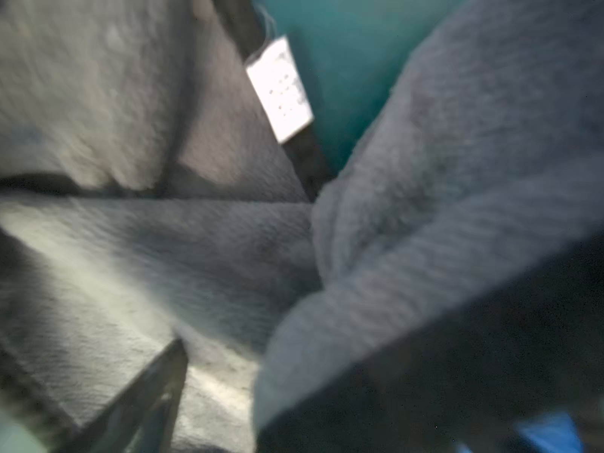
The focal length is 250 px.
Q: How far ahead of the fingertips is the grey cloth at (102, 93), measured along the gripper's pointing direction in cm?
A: 1.0 cm
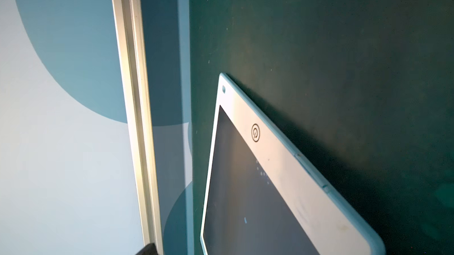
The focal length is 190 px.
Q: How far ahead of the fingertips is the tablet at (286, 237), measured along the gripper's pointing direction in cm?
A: 1.5 cm
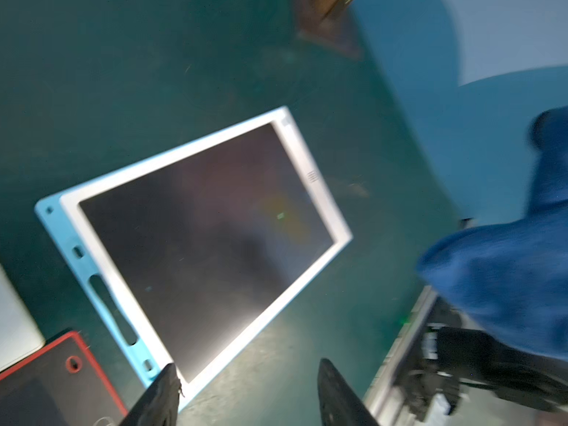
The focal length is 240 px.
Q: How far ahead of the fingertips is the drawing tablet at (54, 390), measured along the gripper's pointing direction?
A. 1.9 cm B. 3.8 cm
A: B
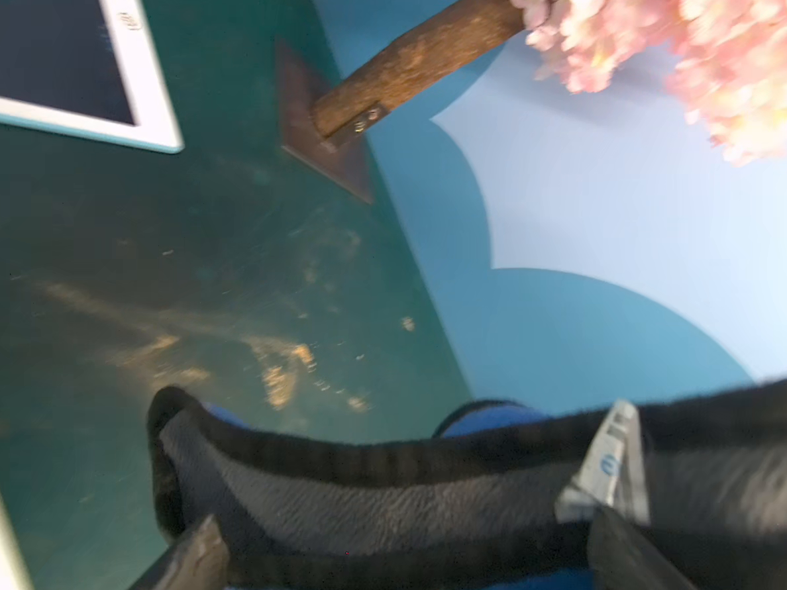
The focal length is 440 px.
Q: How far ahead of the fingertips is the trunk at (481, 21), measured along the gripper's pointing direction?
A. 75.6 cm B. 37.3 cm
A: B
